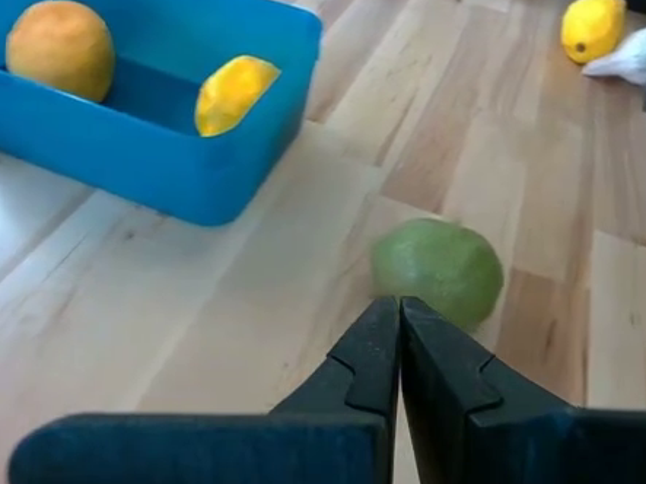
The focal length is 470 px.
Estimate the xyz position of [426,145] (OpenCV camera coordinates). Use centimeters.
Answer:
(6.8, -6.4, 30.6)

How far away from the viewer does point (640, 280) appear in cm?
24.8

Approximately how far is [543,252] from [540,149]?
3.66 inches

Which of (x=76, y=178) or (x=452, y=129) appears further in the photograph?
(x=452, y=129)

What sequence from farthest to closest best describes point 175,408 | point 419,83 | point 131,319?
point 419,83 > point 131,319 > point 175,408

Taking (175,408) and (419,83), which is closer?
(175,408)

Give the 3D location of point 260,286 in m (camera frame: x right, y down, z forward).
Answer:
(-0.030, 0.021, 0.231)

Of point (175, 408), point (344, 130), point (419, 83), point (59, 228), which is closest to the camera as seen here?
point (175, 408)

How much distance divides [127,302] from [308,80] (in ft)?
0.502

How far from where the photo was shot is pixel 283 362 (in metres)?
0.209

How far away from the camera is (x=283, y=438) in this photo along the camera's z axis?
3.5cm

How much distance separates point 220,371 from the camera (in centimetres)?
20.5

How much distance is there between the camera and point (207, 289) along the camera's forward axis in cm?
22.9

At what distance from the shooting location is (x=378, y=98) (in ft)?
1.094

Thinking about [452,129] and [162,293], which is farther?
[452,129]

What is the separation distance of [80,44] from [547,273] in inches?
11.35

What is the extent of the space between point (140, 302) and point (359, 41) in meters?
0.272

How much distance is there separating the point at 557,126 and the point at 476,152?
0.077m

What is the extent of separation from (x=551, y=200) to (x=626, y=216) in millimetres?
47

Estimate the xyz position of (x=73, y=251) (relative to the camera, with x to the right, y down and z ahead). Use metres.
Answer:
(-0.120, 0.004, 0.237)

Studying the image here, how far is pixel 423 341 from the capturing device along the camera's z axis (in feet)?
0.260

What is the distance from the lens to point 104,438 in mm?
36

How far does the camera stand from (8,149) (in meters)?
0.265
